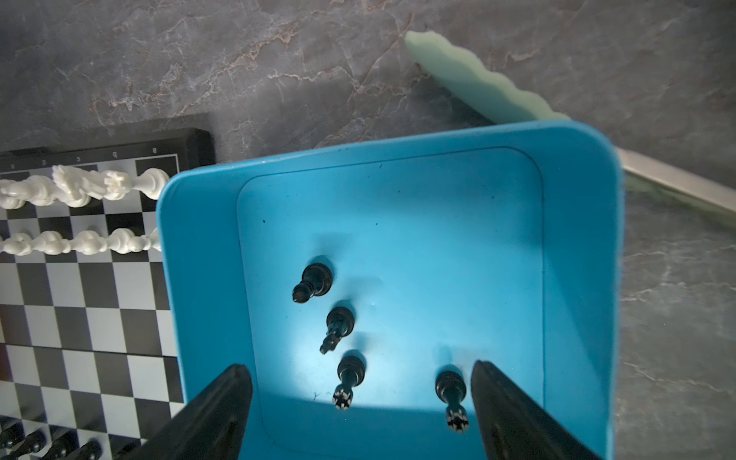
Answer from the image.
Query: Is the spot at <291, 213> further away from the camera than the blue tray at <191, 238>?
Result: yes
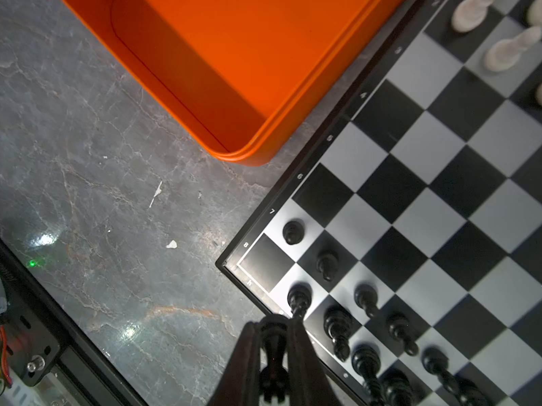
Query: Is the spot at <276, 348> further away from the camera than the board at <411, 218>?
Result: no
